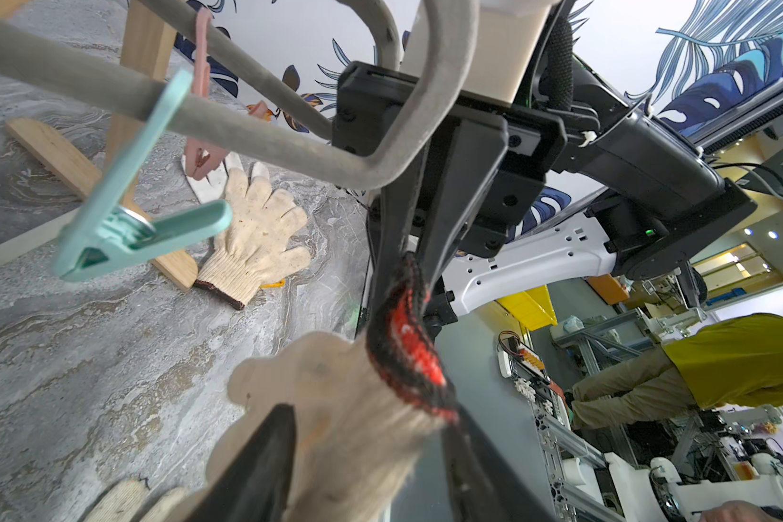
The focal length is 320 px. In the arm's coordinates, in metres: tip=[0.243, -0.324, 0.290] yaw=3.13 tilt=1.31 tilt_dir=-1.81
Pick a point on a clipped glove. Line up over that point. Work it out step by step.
Clipped glove: at (252, 261)
Spot straight below the gripper: (148, 510)
Error right in the image ≈ 0.017 m
Error up in the image ≈ 0.237 m
Image right, in the arm's axes = (cos(yaw), sin(yaw)) = (cos(3.13), sin(3.13)) = (-1.000, 0.012)
Image up, in the arm's axes = (-sin(yaw), cos(yaw)) = (-0.012, -1.000)
Move = error right × image right + error up × image up = 0.017 × (-1.000, 0.012) + 0.237 × (-0.012, -1.000) = (-0.020, -0.237) m
Target = tip + move = (0.243, -0.324) + (-0.020, -0.237) = (0.223, -0.561) m
Distance to move = √((-0.020)² + (-0.237)²) = 0.238 m
Already lined up (within 0.02 m)? 0.238 ≥ 0.02, so no
